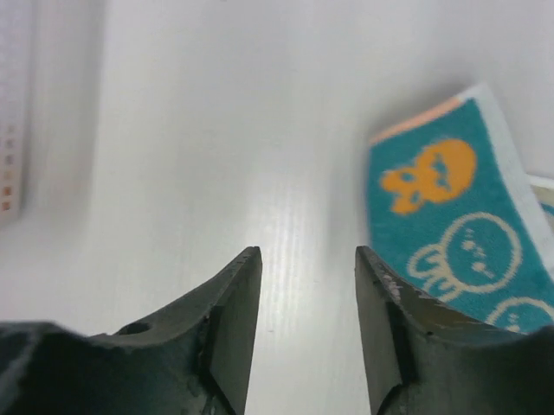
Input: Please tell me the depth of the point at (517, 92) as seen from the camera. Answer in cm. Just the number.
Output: 21.6
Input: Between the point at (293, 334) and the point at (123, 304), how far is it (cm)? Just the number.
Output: 12.4
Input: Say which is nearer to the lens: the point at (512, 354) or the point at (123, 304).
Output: point at (512, 354)
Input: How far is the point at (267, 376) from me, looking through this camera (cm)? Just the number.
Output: 25.8
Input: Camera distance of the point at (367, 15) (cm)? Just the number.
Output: 23.3
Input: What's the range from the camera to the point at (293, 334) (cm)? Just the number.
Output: 25.3
